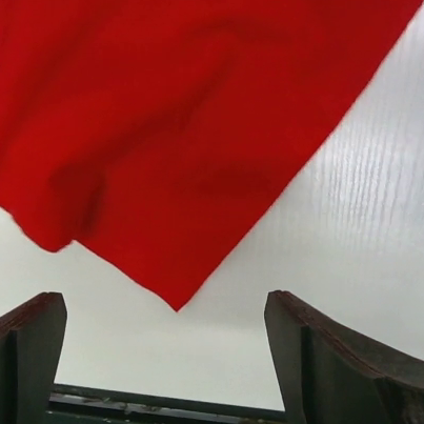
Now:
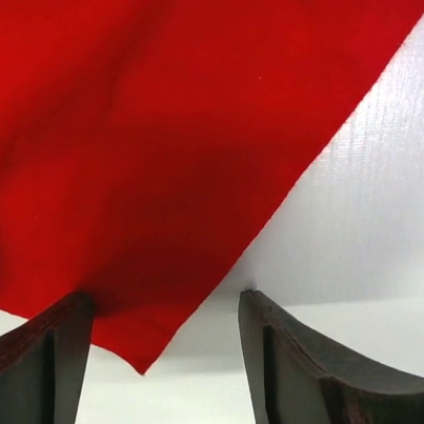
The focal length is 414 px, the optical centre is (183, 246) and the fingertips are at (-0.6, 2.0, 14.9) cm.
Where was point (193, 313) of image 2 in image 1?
[218, 269]
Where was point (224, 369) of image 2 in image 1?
[236, 325]
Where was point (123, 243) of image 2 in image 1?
[179, 210]
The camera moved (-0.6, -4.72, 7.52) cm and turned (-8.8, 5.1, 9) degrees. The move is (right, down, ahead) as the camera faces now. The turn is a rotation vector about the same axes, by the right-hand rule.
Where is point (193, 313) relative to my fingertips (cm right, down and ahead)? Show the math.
Same point in image 1: (218, 269)
Lens distortion: small
Corrected for the turn = (218, 269) rotated by (8.8, -5.1, -9) degrees = (179, 203)
Shift in y = 203 - 313 = -110 px
Pixels from centre = 203 - 246 = -43 px
Depth = (focal length * move down - pixels from centre * move ahead) / shift = (414 * (-4.72) - (-43) * 7.52) / (-110) = (-1954.08 - (-323.36)) / (-110) = -1630.72 / (-110) = 14.8 cm
Right of the camera = (x - centre x) * depth / focal length = (193 - 183) * 14.8 / 414 = 0.4 cm
Down from the camera = (y - centre y) * depth / focal length = (313 - 246) * 14.8 / 414 = 2.4 cm
From the fingertips = (right, down, depth) - fingertips = (0.4, 2.4, 14.8) - (-0.6, 2.0, 14.9) = (1.0, 0.4, -0.1) cm
Between the fingers? yes
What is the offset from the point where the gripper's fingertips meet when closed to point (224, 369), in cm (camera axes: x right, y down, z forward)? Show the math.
Same point in image 1: (236, 325)
Lens distortion: small
Corrected for the turn = (236, 325) rotated by (8.8, -5.1, -9) degrees = (205, 254)
Shift in y = 254 - 369 = -115 px
Pixels from centre = 254 - 246 = 8 px
Depth = (focal length * move down - pixels from centre * move ahead) / shift = (414 * (-4.72) - 8 * 7.52) / (-115) = (-1954.08 - 60.16) / (-115) = -2014.24 / (-115) = 17.5 cm
Right of the camera = (x - centre x) * depth / focal length = (224 - 183) * 17.5 / 414 = 1.7 cm
Down from the camera = (y - centre y) * depth / focal length = (369 - 246) * 17.5 / 414 = 5.2 cm
From the fingertips = (right, down, depth) - fingertips = (1.7, 5.2, 17.5) - (-0.6, 2.0, 14.9) = (2.3, 3.2, 2.6) cm
Between the fingers? no
